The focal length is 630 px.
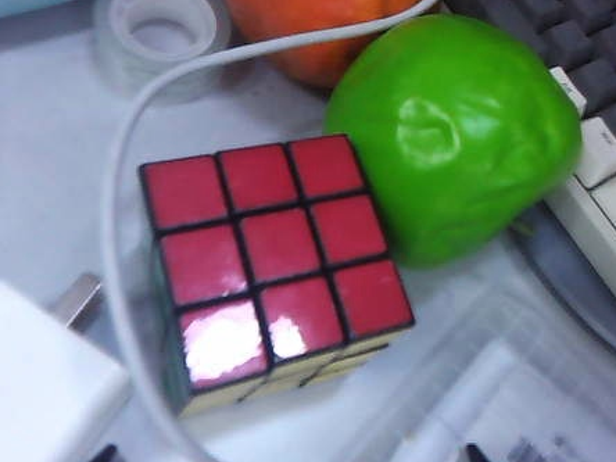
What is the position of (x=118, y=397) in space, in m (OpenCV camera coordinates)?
(-0.047, 0.042, 0.164)

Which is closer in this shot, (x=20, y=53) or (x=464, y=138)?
(x=464, y=138)

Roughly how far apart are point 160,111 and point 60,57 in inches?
1.53

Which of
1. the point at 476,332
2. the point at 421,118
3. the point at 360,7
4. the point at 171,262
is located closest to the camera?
the point at 171,262

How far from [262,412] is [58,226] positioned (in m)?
0.09

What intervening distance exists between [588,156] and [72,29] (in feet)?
0.62

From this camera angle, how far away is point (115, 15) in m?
0.22

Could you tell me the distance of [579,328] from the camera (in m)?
0.23

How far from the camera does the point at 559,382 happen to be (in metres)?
0.22

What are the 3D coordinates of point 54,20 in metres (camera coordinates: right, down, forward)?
(-0.090, -0.076, 0.231)

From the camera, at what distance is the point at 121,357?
0.19m

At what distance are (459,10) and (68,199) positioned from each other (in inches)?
6.27

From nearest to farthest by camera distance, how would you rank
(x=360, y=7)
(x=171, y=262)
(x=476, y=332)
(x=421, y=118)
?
1. (x=171, y=262)
2. (x=421, y=118)
3. (x=360, y=7)
4. (x=476, y=332)

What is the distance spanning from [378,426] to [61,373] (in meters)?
0.10

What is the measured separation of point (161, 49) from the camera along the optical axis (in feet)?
0.75

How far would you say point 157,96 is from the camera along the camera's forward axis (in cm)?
22.9

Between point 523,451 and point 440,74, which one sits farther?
point 523,451

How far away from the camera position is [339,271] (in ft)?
0.52

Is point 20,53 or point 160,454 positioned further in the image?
point 20,53

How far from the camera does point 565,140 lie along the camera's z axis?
6.80 inches

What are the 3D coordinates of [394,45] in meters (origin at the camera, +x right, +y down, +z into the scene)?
(0.026, -0.056, 0.186)

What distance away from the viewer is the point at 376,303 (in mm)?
157

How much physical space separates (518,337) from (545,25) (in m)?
0.12
